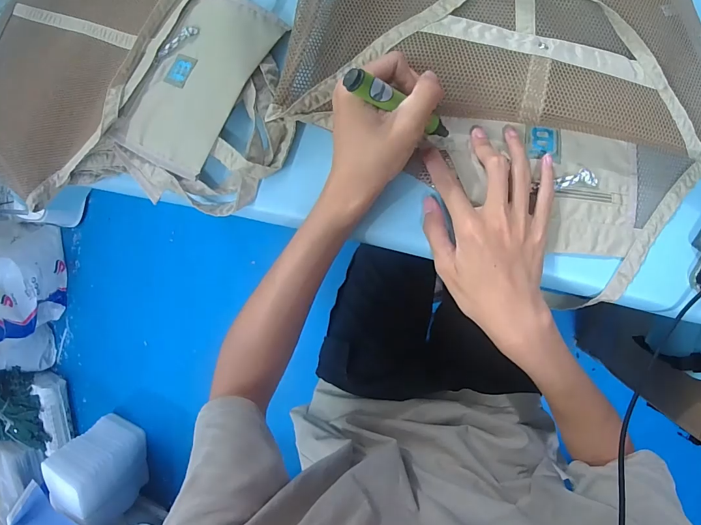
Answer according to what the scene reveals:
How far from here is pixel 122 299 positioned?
51.67 inches

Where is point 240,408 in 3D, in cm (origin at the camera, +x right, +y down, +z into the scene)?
(-10.7, 13.0, 34.3)

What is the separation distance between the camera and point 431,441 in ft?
1.497

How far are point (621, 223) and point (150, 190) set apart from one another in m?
0.486

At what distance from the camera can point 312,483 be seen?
0.337 meters

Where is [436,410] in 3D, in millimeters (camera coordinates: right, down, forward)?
(108, 194, 490)

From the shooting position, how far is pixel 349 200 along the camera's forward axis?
0.320m

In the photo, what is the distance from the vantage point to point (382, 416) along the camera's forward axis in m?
0.486

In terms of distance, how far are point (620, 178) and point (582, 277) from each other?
0.107 metres

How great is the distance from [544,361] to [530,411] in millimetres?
225

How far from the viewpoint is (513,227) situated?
0.308 metres

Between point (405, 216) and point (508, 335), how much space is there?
0.143 metres

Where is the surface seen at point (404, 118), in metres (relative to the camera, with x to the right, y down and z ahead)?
(0.037, -0.109, 0.288)

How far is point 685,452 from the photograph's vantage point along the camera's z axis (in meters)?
0.939

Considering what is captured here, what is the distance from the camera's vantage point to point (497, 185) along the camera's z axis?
30.7cm

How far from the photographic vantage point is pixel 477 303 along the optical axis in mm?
321
